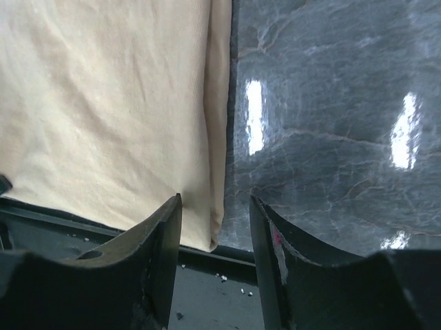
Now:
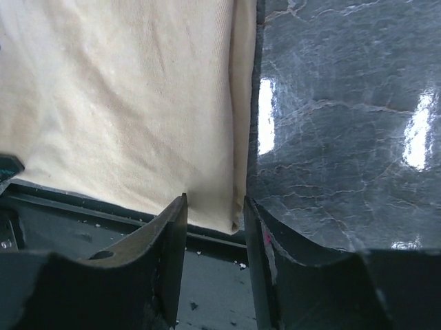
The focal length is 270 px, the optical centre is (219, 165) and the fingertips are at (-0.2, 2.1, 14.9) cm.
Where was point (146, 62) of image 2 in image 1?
[128, 92]
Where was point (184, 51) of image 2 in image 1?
[163, 83]
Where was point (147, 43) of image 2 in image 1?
[129, 74]
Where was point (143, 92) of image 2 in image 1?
[126, 118]
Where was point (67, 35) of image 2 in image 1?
[53, 62]
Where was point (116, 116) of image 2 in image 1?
[100, 140]
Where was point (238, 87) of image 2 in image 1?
[214, 116]
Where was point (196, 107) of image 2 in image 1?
[174, 135]
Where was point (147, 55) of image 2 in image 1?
[129, 85]
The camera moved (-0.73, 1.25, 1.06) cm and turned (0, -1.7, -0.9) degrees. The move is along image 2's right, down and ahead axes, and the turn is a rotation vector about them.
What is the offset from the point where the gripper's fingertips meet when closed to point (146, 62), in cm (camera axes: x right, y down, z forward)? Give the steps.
Same point in image 1: (128, 92)
Lens distortion: small
Without the rotation = (128, 92) rotated by (0, 1.7, 0.9) degrees = (138, 91)
Parallax in y = 91 - 62 = 29 px
Pixels from centre = 91 - 165 = -74 px
Depth = (focal length * move down - pixels from centre * move ahead) / parallax = (270 * 1.25 - (-74) * 1.06) / 29 = (337.5 - (-78.44)) / 29 = 415.94 / 29 = 14.3 cm
Right of the camera = (x - centre x) * depth / focal length = (146 - 219) * 14.3 / 270 = -3.9 cm
Down from the camera = (y - centre y) * depth / focal length = (62 - 165) * 14.3 / 270 = -5.5 cm
From the fingertips = (right, down, depth) - fingertips = (-3.9, -5.5, 14.3) - (-0.2, 2.1, 14.9) = (-3.7, -7.6, -0.6) cm
Between the fingers? no
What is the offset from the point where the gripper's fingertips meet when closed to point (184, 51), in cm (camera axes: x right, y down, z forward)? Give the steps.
Same point in image 1: (163, 83)
Lens distortion: small
Without the rotation = (163, 83) rotated by (0, 1.7, 0.9) degrees = (173, 83)
Parallax in y = 83 - 51 = 32 px
Pixels from centre = 83 - 165 = -82 px
Depth = (focal length * move down - pixels from centre * move ahead) / parallax = (270 * 1.25 - (-82) * 1.06) / 32 = (337.5 - (-86.92)) / 32 = 424.42 / 32 = 13.3 cm
Right of the camera = (x - centre x) * depth / focal length = (184 - 219) * 13.3 / 270 = -1.7 cm
Down from the camera = (y - centre y) * depth / focal length = (51 - 165) * 13.3 / 270 = -5.6 cm
From the fingertips = (right, down, depth) - fingertips = (-1.7, -5.6, 13.3) - (-0.2, 2.1, 14.9) = (-1.5, -7.7, -1.6) cm
Between the fingers? no
